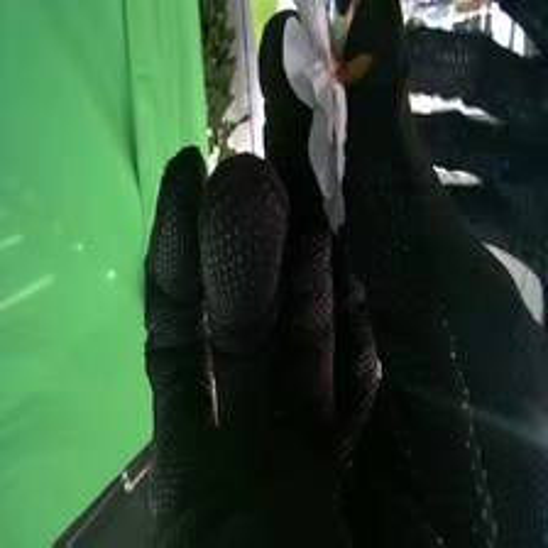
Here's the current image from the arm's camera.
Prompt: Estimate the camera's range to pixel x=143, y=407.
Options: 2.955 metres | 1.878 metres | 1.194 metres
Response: 1.194 metres

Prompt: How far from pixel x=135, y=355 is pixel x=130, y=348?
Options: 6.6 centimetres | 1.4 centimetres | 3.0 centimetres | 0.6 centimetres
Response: 3.0 centimetres

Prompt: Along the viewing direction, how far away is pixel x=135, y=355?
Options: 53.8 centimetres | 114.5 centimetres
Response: 114.5 centimetres

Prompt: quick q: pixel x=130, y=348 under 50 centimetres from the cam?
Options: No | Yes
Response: No

